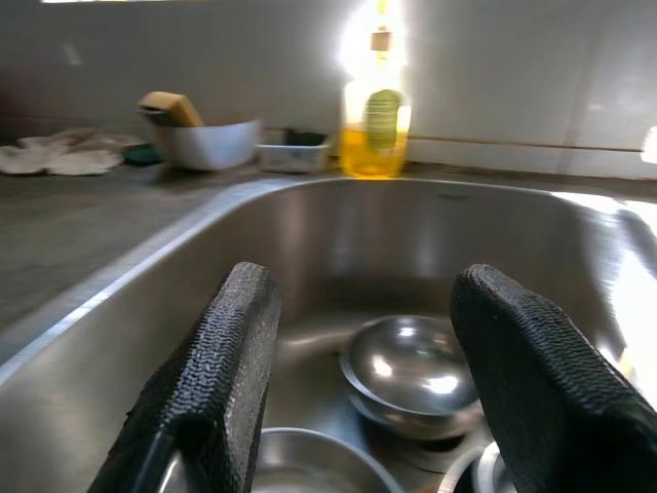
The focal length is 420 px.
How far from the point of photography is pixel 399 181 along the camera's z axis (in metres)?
0.478

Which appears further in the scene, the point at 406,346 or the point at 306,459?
the point at 406,346

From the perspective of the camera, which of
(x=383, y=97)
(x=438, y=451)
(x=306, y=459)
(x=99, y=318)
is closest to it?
(x=99, y=318)

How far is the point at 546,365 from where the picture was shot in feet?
0.209

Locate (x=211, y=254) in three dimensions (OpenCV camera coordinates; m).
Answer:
(-0.100, 0.011, 0.360)

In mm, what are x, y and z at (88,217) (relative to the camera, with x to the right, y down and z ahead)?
(-214, -22, 372)

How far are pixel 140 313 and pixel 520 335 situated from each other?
0.265m

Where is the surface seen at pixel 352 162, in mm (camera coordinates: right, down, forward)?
(29, -92, 486)

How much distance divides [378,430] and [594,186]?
0.347 metres

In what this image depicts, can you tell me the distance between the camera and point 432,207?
1.566ft

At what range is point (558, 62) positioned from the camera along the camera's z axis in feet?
1.441

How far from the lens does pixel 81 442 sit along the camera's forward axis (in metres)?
0.230

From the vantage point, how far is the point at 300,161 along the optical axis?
18.97 inches

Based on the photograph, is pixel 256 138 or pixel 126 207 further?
pixel 256 138

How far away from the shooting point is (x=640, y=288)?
0.383 m

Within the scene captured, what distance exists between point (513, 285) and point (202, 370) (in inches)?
2.49

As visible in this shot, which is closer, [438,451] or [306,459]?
[306,459]

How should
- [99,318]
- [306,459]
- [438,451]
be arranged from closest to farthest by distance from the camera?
[99,318] → [306,459] → [438,451]

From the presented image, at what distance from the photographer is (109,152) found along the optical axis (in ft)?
1.844

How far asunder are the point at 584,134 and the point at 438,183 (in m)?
0.169

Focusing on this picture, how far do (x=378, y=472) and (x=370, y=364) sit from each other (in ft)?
0.467

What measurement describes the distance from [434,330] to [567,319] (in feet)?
1.315

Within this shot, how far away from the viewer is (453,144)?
503mm
